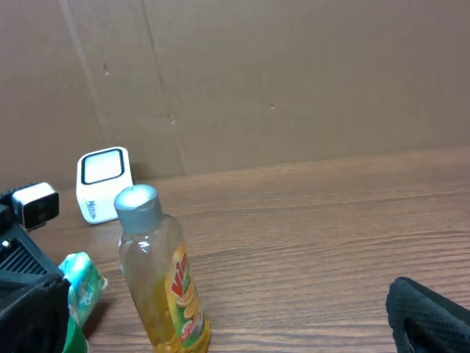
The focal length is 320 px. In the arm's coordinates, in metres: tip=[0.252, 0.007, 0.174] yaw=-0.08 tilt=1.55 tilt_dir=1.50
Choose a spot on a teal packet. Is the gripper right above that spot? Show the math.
Teal packet: at (83, 275)
Going straight down, the gripper lands: below the picture
Offset right in the picture ≈ -0.174 m
Offset up in the picture ≈ 0.168 m
Picture right, in the arm's axes = (cos(yaw), sin(yaw)) = (cos(-0.08), sin(-0.08)) = (0.997, -0.080)
Picture up, in the arm's axes = (-sin(yaw), cos(yaw)) = (0.080, 0.997)
Move = offset right × picture right + offset up × picture up = -0.174 × (0.997, -0.080) + 0.168 × (0.080, 0.997) = (-0.160, 0.181) m
New position = tip + move = (0.252, 0.007) + (-0.160, 0.181) = (0.092, 0.188) m
Length of the move = √((-0.160)² + 0.181²) = 0.242 m
Lined up (within 0.02 m)? 0.242 ≥ 0.02, so no
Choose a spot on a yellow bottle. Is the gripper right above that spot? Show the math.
Yellow bottle: at (153, 248)
Going straight down, the gripper lands: below the picture
Offset right in the picture ≈ -0.071 m
Offset up in the picture ≈ 0.112 m
Picture right, in the arm's axes = (cos(yaw), sin(yaw)) = (cos(-0.08), sin(-0.08)) = (0.997, -0.080)
Picture up, in the arm's axes = (-sin(yaw), cos(yaw)) = (0.080, 0.997)
Move = offset right × picture right + offset up × picture up = -0.071 × (0.997, -0.080) + 0.112 × (0.080, 0.997) = (-0.062, 0.117) m
New position = tip + move = (0.252, 0.007) + (-0.062, 0.117) = (0.190, 0.124) m
Length of the move = √((-0.062)² + 0.117²) = 0.132 m
Lined up (within 0.02 m)? 0.132 ≥ 0.02, so no
